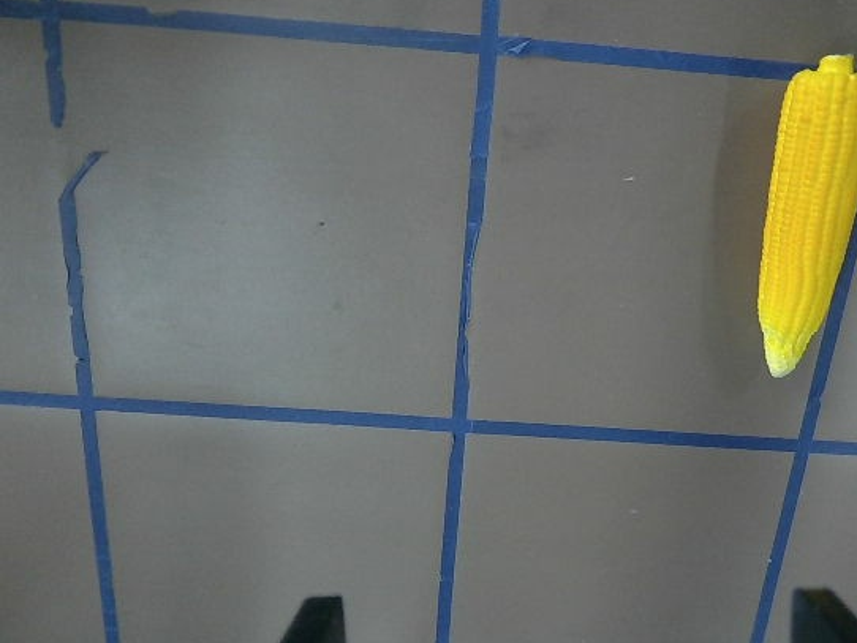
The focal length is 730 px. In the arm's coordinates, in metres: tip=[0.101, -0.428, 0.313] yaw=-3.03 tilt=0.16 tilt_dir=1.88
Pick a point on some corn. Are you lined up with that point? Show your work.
Corn: pixel (830, 101)
Going straight down, the gripper lands at: (514, 308)
Gap right in the picture ≈ 0.168 m
Gap up in the picture ≈ 0.117 m
Picture right, in the arm's axes = (cos(yaw), sin(yaw)) = (cos(-3.03), sin(-3.03)) = (-0.994, -0.111)
Picture up, in the arm's axes = (-sin(yaw), cos(yaw)) = (0.111, -0.994)
Move = gap right × picture right + gap up × picture up = 0.168 × (-0.994, -0.111) + 0.117 × (0.111, -0.994) = (-0.154, -0.135) m
New position = tip + move = (0.101, -0.428) + (-0.154, -0.135) = (-0.053, -0.563) m
Length of the move = √((-0.154)² + (-0.135)²) = 0.205 m
Lined up (within 0.02 m)? 0.205 ≥ 0.02, so no
